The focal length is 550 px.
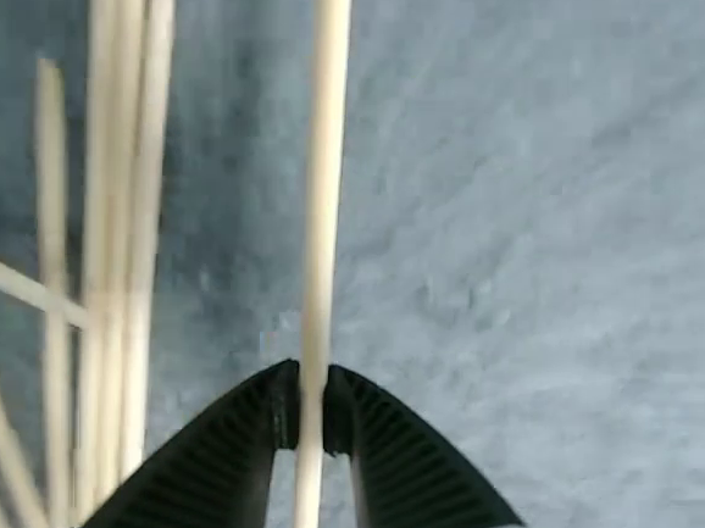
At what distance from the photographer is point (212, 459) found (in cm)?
9.3

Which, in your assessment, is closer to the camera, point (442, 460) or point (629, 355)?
point (442, 460)

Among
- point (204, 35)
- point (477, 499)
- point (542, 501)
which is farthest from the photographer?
point (542, 501)

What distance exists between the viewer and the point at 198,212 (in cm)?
14.5

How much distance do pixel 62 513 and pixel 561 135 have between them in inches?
6.96

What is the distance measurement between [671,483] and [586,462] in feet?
0.087

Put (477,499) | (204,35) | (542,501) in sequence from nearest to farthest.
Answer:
(477,499) < (204,35) < (542,501)

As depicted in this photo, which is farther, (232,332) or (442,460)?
(232,332)

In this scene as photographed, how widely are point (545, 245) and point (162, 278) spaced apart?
0.337 ft

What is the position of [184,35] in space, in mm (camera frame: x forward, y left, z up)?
(134, 40, 55)

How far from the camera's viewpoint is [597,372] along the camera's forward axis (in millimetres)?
153

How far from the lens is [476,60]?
134mm

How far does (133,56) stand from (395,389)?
0.110 metres

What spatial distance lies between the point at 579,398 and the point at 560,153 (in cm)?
6.9

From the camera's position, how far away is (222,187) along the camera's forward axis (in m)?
0.143

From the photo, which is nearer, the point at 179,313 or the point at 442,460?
the point at 442,460

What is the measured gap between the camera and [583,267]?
0.146 m

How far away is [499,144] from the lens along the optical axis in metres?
0.139

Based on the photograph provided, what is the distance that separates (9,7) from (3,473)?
130 mm

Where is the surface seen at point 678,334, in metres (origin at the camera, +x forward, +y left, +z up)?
(0.150, -0.089, -0.019)

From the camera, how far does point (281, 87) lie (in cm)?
13.6

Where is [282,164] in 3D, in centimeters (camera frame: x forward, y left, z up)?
(14.1, 1.8, 2.6)

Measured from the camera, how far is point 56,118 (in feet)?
0.459
